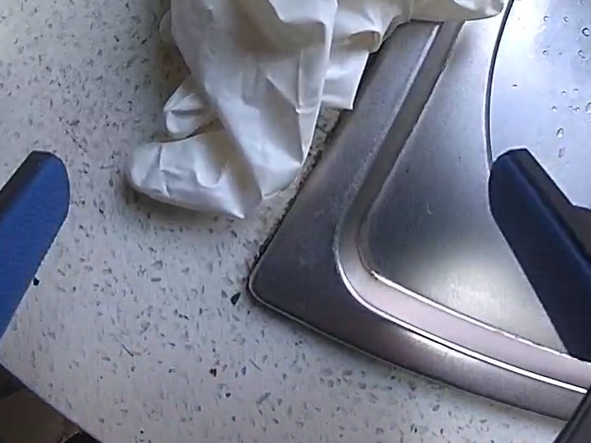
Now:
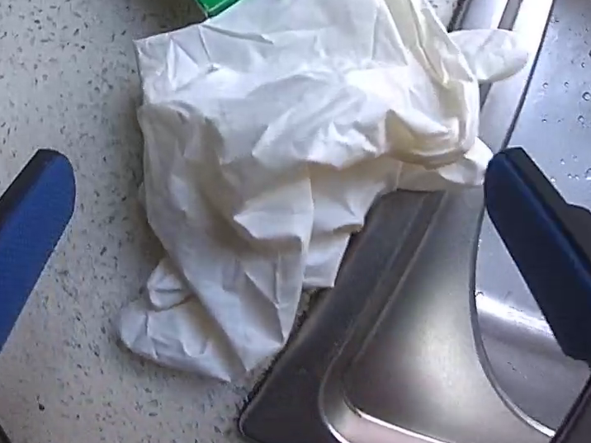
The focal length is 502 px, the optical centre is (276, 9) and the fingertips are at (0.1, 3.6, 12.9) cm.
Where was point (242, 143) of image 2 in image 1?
out of view
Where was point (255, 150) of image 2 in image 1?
out of view
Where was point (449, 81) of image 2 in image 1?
out of view
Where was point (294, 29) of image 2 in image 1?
out of view
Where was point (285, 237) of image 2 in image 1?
[309, 23]
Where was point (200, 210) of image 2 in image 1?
[226, 9]
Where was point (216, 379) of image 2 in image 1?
[228, 220]
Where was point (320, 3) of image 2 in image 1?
out of view
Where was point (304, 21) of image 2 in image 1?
out of view
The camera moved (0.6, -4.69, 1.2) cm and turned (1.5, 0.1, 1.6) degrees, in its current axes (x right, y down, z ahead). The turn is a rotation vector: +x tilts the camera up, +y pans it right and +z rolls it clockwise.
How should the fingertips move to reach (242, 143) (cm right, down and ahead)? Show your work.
Same point in image 1: out of view, so can't triangulate
Depth ≈ 12.0 cm
Right of the camera = (x - centre x) · depth / focal length = (242 - 276) · 12.0 / 502 = -0.8 cm
Down from the camera = (y - centre y) · depth / focal length = (143 - 9) · 12.0 / 502 = 3.2 cm
Offset = (right, down, depth) - fingertips = (-0.8, 3.2, 12.0) - (0.1, 3.6, 12.9) = (-0.9, -0.4, -0.9) cm
Between the fingers? yes
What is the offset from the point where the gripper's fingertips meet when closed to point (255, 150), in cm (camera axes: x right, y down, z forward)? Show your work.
Same point in image 1: out of view, so can't triangulate
Depth ≈ 12.0 cm
Right of the camera = (x - centre x) · depth / focal length = (255 - 276) · 12.0 / 502 = -0.5 cm
Down from the camera = (y - centre y) · depth / focal length = (150 - 9) · 12.0 / 502 = 3.4 cm
Offset = (right, down, depth) - fingertips = (-0.5, 3.4, 12.0) - (0.1, 3.6, 12.9) = (-0.6, -0.2, -0.9) cm
Between the fingers? yes
